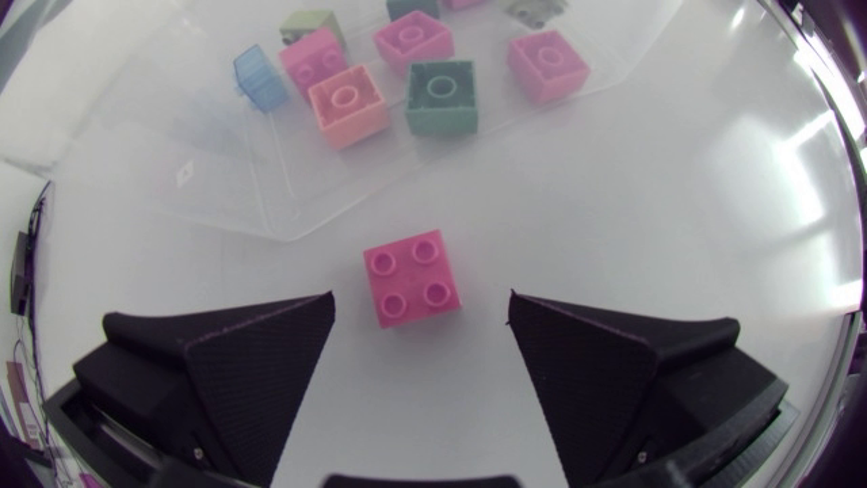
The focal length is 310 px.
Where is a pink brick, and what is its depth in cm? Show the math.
Location: (412, 277)
Edge pixels: (399, 240), (421, 319)
Span in the image = √((421 - 399)² + (319 - 240)²) = 82 px
Actual span ≈ 3.1 cm
Distance from the camera = focal length × actual span / span in the image = 310 × 3.1 / 82 = 11.7 cm
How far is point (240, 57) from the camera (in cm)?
14.6
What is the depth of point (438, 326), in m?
0.125
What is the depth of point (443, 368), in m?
0.119
